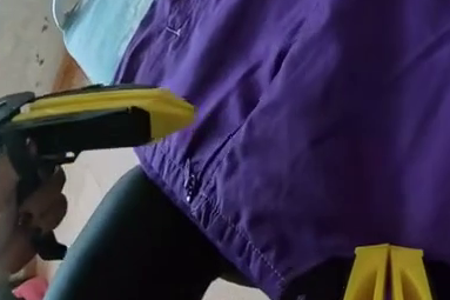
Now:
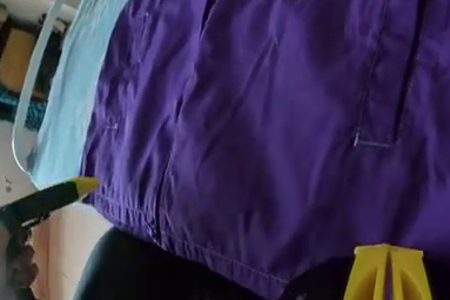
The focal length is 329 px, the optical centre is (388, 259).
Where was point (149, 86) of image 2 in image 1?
[242, 2]
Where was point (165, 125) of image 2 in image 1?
[254, 70]
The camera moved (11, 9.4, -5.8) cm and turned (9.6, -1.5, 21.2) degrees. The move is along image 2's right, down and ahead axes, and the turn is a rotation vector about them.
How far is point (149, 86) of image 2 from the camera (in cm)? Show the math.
Match in image 1: (242, 2)
Lens distortion: too large to triangulate
Estimated depth ≈ 33.3 cm
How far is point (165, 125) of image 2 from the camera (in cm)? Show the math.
Match in image 1: (254, 70)
Lens distortion: too large to triangulate
Estimated depth ≈ 32.0 cm
